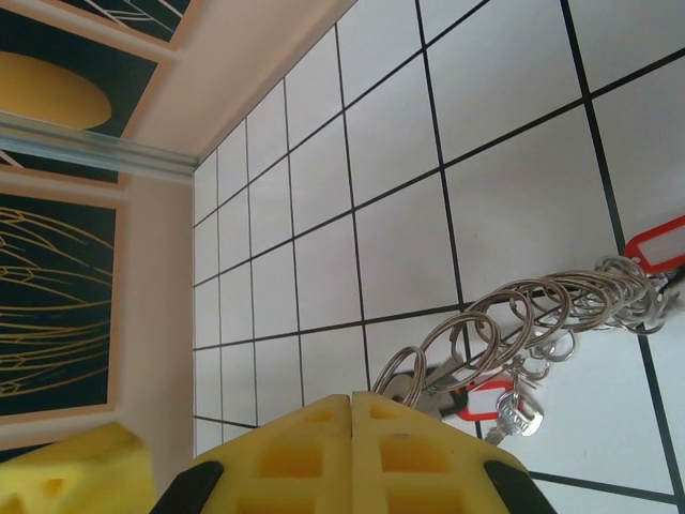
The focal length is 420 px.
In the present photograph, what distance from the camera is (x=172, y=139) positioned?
0.703m

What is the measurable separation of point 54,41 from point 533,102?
1.719ft

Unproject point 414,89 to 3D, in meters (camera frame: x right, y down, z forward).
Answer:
(0.057, -0.135, 0.330)

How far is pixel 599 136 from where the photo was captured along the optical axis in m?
0.222

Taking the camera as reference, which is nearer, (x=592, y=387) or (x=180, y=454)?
(x=592, y=387)

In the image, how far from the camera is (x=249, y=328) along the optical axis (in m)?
0.518

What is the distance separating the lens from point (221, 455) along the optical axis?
0.213 ft

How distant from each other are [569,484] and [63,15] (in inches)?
23.91

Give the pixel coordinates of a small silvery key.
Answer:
(514,412)

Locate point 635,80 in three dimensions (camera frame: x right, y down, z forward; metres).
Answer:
(0.148, -0.091, 0.211)

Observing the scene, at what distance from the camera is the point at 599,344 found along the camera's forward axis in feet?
0.704

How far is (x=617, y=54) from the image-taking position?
0.716 ft

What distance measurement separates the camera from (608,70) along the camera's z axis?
0.725ft

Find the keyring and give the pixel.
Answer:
(514, 311)

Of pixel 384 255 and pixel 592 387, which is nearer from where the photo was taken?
pixel 592 387

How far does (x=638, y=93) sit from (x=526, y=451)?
7.86 inches

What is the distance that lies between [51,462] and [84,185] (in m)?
0.686

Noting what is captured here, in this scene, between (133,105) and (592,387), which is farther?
(133,105)

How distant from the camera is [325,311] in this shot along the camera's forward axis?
0.400 m
